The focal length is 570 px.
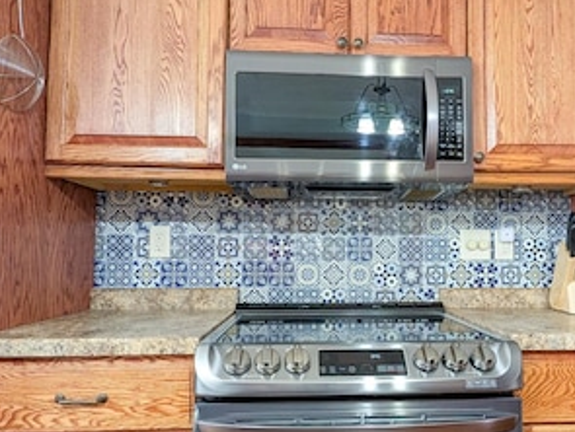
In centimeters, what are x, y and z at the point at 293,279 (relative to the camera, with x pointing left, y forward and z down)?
(-3, 200, 22)

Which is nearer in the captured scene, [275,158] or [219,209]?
[275,158]

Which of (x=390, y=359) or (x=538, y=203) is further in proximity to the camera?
(x=538, y=203)

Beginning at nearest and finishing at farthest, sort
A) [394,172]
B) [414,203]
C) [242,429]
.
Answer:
[242,429], [394,172], [414,203]

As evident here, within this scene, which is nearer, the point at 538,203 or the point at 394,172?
the point at 394,172

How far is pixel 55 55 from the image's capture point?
1758 millimetres

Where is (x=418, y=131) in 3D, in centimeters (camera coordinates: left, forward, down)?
(-40, 168, -25)

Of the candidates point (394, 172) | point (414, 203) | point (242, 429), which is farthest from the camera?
point (414, 203)

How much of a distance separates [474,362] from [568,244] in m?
0.81

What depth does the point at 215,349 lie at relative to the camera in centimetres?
129

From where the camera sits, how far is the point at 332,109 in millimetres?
1683

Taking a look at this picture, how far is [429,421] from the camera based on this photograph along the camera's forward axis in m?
1.23

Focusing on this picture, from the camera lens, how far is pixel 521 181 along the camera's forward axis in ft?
5.68

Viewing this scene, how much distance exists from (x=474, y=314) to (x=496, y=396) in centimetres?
57

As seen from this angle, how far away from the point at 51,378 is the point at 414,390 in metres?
0.81

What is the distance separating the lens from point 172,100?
1747 millimetres

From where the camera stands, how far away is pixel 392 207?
202cm

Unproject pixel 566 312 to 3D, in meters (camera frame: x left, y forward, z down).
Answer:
(-0.93, 1.82, 0.32)

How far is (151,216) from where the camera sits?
2.05 m

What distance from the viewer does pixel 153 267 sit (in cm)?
202

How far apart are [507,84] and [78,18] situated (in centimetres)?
131

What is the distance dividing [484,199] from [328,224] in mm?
575

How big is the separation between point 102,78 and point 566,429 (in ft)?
5.18
